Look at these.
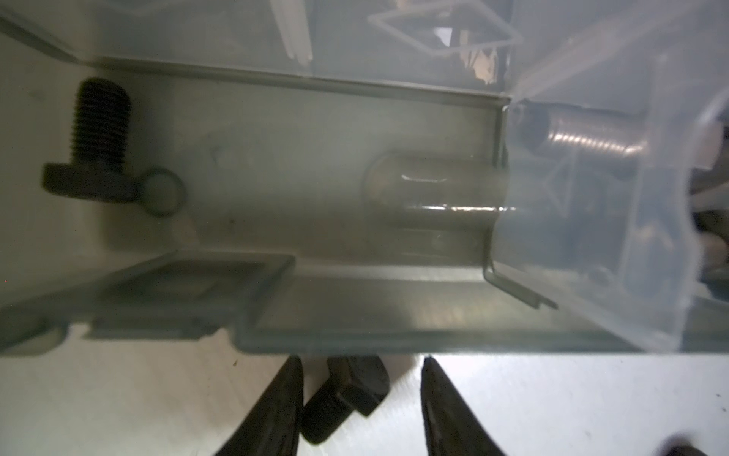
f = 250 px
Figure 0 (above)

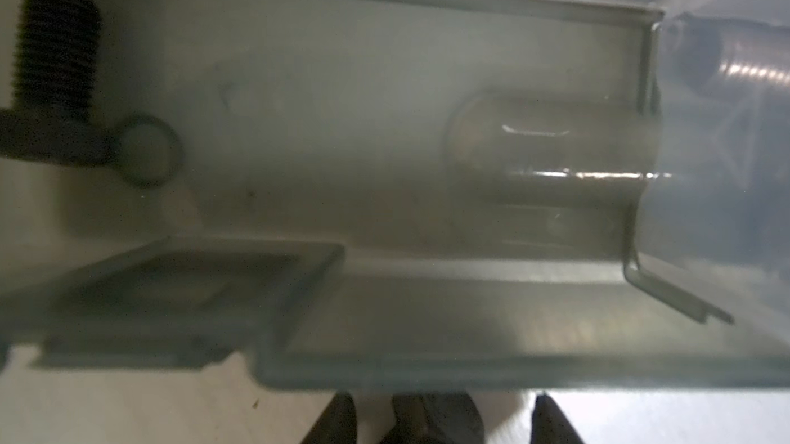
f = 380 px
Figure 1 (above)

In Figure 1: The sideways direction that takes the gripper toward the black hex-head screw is left.
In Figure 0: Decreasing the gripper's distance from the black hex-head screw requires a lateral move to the left.
